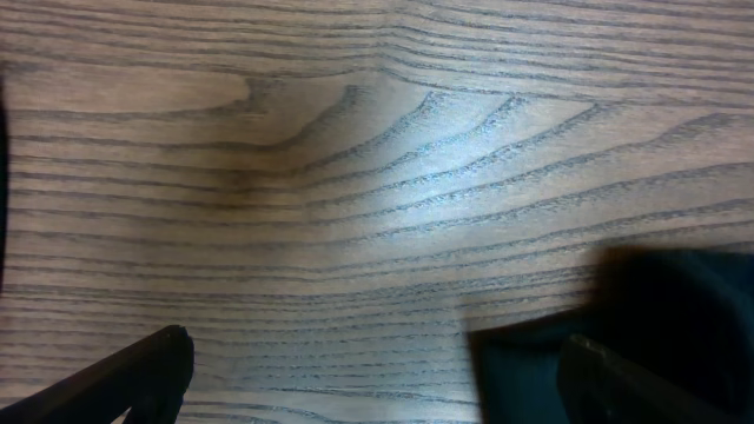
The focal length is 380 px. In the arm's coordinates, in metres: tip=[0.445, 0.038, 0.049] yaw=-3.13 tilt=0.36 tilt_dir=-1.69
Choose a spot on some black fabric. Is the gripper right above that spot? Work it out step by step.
Black fabric: pixel (674, 323)
Where the gripper would land: (368, 285)
Gap right in the picture ≈ 0.126 m
Gap up in the picture ≈ -0.017 m
Picture right, in the arm's axes = (cos(yaw), sin(yaw)) = (cos(-3.13), sin(-3.13)) = (-1.000, -0.012)
Picture up, in the arm's axes = (-sin(yaw), cos(yaw)) = (0.012, -1.000)
Move = gap right × picture right + gap up × picture up = 0.126 × (-1.000, -0.012) + (-0.017) × (0.012, -1.000) = (-0.126, 0.015) m
Target = tip + move = (0.445, 0.038) + (-0.126, 0.015) = (0.319, 0.053) m
Length of the move = √((-0.126)² + 0.015²) = 0.127 m
Lined up (within 0.02 m)? 0.127 ≥ 0.02, so no
